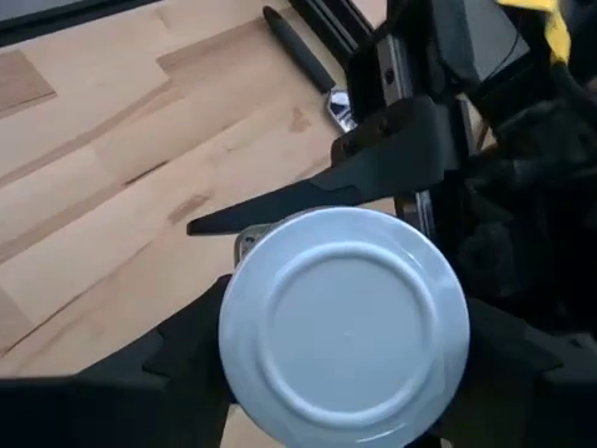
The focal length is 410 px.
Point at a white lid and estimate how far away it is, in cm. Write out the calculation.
Location: (346, 317)
Edge pixels: (220, 327), (468, 327)
Apparent size = 468 - 220 = 248 px
True size: about 4.4 cm
Distance from the camera = focal length * true size / apparent size = 410 * 4.4 / 248 = 7.3 cm
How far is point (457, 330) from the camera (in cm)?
7.2
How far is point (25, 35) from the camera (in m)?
0.312
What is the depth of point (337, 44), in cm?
48.0
